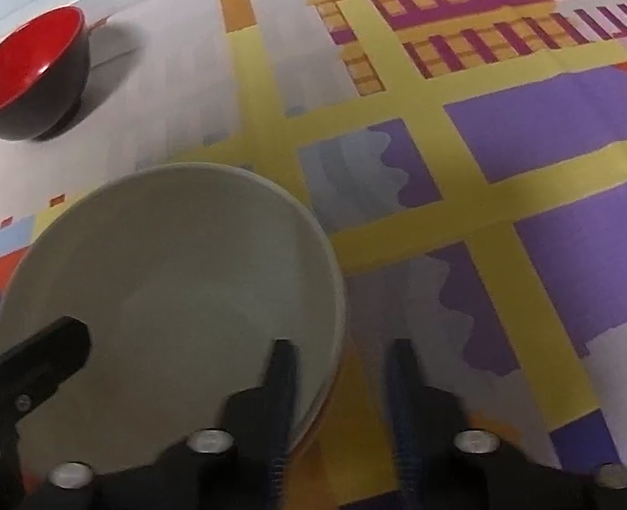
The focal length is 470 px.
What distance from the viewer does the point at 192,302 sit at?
184 millimetres

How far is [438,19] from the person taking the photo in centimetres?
28.5

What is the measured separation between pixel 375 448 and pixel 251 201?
4.18 inches

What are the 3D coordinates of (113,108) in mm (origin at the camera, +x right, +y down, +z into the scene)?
(-147, -104, 306)

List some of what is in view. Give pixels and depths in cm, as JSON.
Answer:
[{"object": "colourful patterned mat", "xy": [560, 176], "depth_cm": 21.0}]

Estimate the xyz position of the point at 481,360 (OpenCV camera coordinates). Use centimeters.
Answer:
(6.8, 4.4, 17.9)

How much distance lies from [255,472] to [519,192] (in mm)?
188

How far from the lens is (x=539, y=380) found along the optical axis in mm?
169

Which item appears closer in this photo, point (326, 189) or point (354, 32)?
point (326, 189)

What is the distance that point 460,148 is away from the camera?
0.755 feet

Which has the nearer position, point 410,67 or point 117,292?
point 117,292

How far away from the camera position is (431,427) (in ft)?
0.274

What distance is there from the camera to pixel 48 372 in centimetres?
11.9

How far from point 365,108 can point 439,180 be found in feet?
0.217

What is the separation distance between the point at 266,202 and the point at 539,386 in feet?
0.426

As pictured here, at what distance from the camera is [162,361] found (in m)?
0.178

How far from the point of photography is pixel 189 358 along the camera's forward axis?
0.583 ft

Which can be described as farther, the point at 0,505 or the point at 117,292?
the point at 117,292
